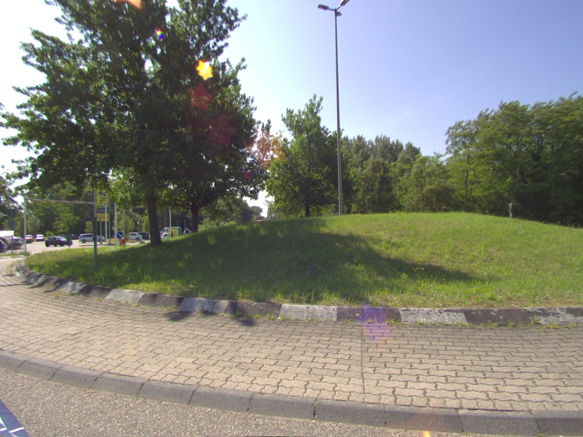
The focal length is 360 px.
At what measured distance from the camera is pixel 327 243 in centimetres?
975

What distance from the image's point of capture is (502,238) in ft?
31.8

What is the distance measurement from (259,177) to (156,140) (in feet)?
37.3

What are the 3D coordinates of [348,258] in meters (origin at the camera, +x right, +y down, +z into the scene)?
(1.34, 0.92, 8.61)

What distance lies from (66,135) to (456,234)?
448 inches

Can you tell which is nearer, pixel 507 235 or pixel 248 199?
pixel 507 235

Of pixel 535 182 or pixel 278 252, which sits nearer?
pixel 278 252

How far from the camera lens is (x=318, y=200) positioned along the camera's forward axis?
25.1 meters

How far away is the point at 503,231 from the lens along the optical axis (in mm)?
10548

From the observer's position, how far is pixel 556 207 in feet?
129

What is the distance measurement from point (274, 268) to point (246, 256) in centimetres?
157

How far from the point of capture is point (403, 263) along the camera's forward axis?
26.6ft

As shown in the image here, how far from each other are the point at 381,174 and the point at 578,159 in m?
20.3

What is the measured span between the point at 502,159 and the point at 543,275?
126 feet

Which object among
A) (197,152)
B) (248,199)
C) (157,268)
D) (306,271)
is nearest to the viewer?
(306,271)

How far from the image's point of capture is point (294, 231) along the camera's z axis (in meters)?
11.2

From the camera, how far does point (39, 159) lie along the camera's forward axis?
998cm

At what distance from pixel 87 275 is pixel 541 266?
31.3 ft

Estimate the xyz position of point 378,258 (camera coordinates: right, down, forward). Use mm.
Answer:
(1972, 892, 8390)

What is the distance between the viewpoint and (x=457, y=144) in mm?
42692

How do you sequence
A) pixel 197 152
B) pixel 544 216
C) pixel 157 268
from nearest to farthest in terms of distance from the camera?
pixel 157 268
pixel 197 152
pixel 544 216

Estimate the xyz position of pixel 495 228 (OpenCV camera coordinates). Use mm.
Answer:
(5965, 286, 10921)

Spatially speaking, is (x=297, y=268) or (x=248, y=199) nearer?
(x=297, y=268)
